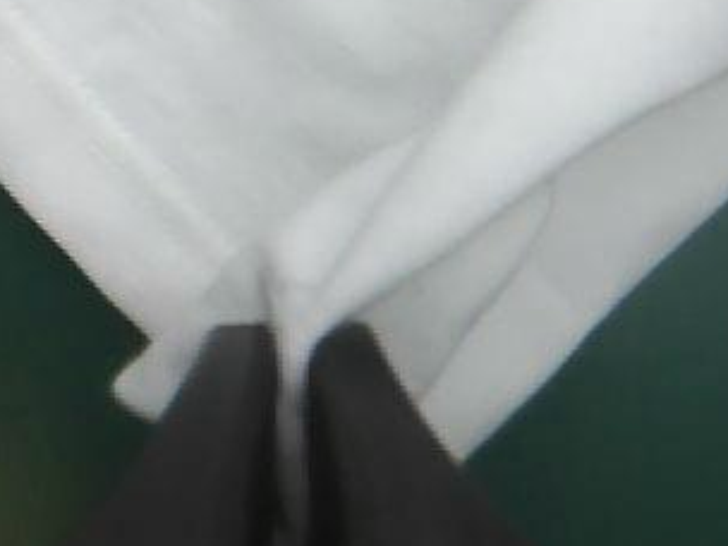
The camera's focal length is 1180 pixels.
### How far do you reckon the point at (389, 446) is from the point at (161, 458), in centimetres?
1.7 cm

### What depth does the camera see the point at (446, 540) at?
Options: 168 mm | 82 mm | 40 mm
82 mm

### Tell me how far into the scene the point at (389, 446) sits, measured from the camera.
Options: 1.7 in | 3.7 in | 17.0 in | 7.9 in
3.7 in

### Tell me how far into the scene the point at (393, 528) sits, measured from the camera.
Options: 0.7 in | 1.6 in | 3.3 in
3.3 in

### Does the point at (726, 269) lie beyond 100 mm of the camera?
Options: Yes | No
Yes

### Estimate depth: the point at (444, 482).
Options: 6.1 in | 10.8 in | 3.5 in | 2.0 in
3.5 in

